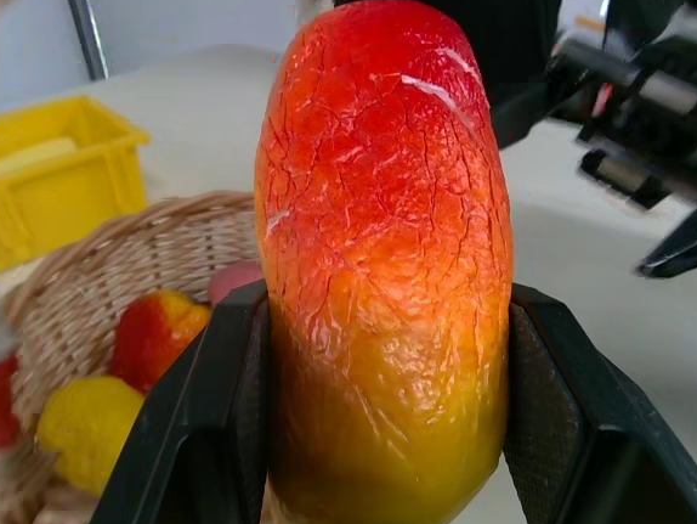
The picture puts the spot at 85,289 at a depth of 26.1 centimeters.
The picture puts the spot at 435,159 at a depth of 7.6 centimeters.
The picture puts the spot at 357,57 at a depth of 8.3 centimeters.
